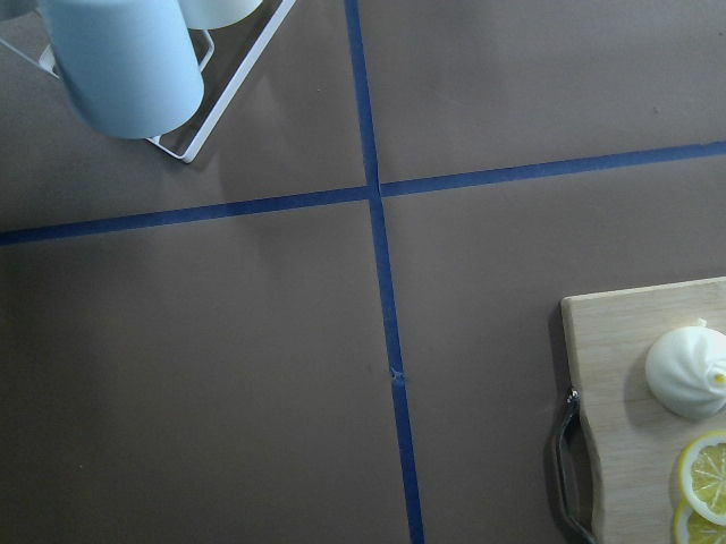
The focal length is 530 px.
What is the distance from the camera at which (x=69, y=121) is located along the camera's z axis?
395 millimetres

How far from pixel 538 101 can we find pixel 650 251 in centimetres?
13.3

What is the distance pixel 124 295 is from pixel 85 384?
0.235ft

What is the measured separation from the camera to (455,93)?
0.383 meters

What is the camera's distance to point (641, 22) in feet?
1.241

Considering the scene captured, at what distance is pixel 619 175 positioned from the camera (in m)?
0.375

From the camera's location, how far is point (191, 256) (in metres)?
0.387

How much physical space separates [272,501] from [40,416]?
183 millimetres

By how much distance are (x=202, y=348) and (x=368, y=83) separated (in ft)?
0.749

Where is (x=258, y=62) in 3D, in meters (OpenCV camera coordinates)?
(-0.078, -0.157, 0.390)

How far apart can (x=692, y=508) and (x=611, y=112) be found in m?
0.274

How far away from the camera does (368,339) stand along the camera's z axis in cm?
37.9

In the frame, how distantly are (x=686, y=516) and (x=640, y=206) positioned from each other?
0.210 metres

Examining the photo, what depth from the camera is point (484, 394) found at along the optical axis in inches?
14.74

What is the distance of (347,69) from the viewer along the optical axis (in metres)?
0.387

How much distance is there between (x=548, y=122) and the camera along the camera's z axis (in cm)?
37.9

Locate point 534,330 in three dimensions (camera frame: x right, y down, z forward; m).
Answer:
(0.121, 0.039, 0.374)

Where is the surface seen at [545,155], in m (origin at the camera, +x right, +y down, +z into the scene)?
(0.130, -0.086, 0.378)
